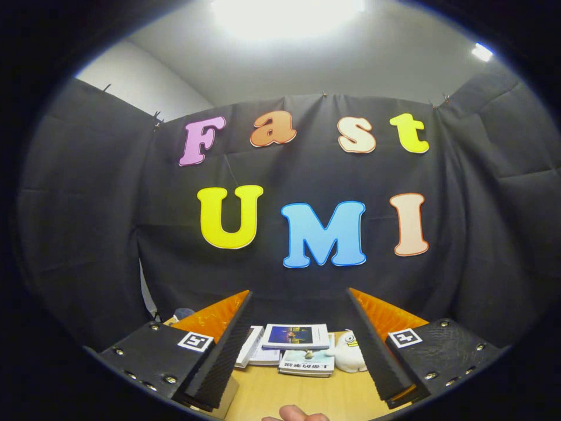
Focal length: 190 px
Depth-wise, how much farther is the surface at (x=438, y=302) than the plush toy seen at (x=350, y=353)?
The surface at (x=438, y=302) sits 0.239 m further back.
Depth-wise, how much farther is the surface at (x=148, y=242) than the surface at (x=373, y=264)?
The surface at (x=148, y=242) sits 0.256 m further back.
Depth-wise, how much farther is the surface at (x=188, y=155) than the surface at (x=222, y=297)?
The surface at (x=188, y=155) sits 0.192 m further back.
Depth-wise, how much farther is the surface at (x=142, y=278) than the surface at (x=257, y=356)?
The surface at (x=142, y=278) sits 0.527 m further back.
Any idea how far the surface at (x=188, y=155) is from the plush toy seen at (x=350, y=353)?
I'd say 1.348 m.
